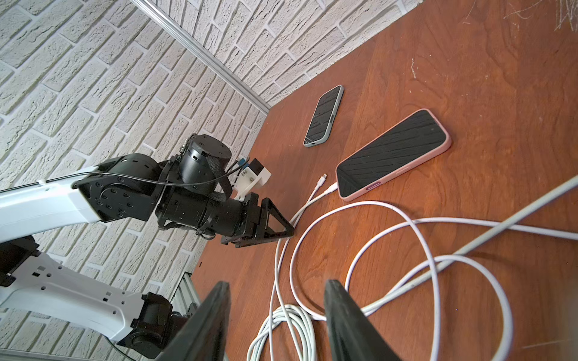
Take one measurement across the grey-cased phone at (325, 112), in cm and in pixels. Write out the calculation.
Physical span ~ 16.0 cm
Opposite edges: (313, 146), (335, 86)
Span in pixels = sqrt((335 - 313)**2 + (146 - 86)**2) = 64 px
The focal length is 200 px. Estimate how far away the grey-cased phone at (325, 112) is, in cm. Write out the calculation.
Depth = focal length * physical span / span in pixels = 200 * 16.0 / 64 = 50.0 cm
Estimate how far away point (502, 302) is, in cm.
13.8
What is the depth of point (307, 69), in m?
0.69
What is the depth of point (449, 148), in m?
0.23
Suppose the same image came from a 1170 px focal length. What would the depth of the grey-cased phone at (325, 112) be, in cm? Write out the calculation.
Depth = focal length * physical span / span in pixels = 1170 * 16.0 / 64 = 292.5 cm
